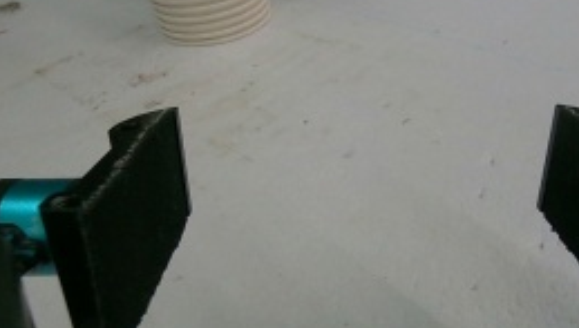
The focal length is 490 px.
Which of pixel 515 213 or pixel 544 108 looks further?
pixel 544 108

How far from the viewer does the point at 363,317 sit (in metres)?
0.138

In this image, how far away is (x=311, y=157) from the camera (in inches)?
7.73

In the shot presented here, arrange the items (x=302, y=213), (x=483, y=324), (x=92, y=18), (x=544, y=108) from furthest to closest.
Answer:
(x=92, y=18)
(x=544, y=108)
(x=302, y=213)
(x=483, y=324)

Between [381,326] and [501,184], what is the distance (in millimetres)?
73

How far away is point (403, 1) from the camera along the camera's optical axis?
0.988 ft

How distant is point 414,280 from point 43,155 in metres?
0.174

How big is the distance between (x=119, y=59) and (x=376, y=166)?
0.181 m

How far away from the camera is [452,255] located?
15.0 centimetres

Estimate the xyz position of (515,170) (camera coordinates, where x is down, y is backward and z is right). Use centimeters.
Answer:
(0.3, -17.4, 8.4)

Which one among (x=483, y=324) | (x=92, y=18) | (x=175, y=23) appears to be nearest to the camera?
(x=483, y=324)

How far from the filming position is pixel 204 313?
0.147m

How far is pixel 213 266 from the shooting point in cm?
16.1

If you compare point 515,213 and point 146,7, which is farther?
point 146,7

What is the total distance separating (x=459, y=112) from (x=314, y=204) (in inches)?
3.16

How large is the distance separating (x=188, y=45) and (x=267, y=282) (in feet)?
0.605

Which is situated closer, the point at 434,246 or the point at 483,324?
the point at 483,324

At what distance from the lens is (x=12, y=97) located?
0.275m

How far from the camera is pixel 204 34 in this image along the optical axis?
11.24 inches

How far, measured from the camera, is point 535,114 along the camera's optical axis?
0.646ft

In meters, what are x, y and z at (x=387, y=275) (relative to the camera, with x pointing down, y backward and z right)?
(0.034, -0.148, 0.031)

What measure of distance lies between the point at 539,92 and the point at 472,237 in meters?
0.095

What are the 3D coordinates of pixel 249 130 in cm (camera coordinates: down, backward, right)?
(-1.5, -21.7, -1.7)
